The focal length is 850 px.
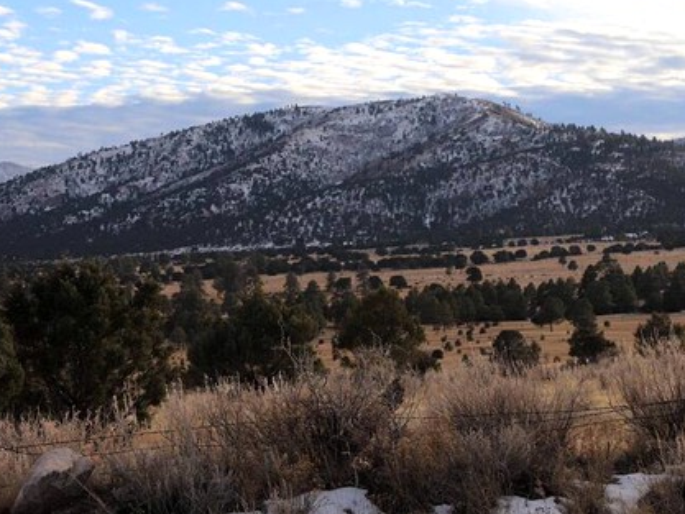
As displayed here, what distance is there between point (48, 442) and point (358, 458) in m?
2.86

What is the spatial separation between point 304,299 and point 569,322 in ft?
50.7

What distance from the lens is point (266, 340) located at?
24.6 meters

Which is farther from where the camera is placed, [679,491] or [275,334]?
[275,334]

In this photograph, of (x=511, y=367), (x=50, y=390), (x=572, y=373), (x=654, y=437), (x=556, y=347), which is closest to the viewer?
(x=654, y=437)

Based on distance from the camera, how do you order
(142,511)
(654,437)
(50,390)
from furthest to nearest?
(50,390) > (654,437) > (142,511)

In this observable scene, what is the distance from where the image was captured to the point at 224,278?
69.8 metres

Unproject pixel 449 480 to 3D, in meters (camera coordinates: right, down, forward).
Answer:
(0.88, 1.81, 7.03)

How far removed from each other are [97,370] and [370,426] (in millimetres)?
13718

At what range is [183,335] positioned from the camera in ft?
135

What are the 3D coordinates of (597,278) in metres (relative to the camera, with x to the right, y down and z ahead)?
(17.74, 1.52, 58.27)

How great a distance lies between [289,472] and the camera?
7071mm

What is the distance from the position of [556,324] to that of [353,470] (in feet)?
145

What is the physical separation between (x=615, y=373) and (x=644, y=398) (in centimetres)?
229

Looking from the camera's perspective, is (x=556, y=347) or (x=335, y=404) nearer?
(x=335, y=404)

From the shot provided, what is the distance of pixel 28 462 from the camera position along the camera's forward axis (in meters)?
7.62

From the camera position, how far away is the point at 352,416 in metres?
7.47

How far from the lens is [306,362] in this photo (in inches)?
327

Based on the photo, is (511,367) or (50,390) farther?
(50,390)

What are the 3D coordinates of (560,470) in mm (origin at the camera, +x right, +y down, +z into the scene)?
(1843, 1795, 7170)

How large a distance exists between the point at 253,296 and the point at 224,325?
1250mm

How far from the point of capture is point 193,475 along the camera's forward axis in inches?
268

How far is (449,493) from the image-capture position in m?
6.95
